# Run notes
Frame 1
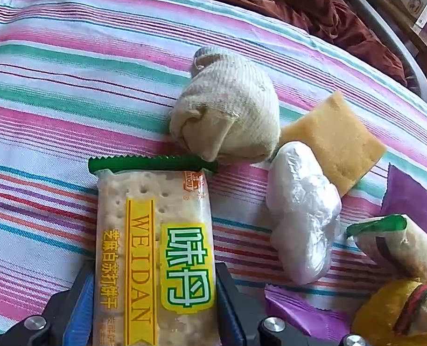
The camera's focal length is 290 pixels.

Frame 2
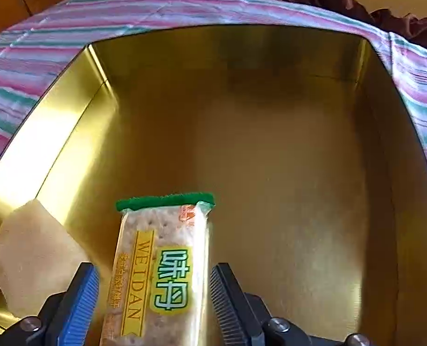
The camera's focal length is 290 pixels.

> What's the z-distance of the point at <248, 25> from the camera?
22.9 centimetres
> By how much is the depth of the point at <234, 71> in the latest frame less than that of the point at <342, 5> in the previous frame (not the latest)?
22.0 centimetres
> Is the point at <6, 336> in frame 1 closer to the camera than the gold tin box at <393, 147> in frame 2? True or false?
True
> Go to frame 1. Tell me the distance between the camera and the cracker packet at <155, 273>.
10.1 centimetres
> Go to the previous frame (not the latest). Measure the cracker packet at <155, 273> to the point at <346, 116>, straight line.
15.5 centimetres
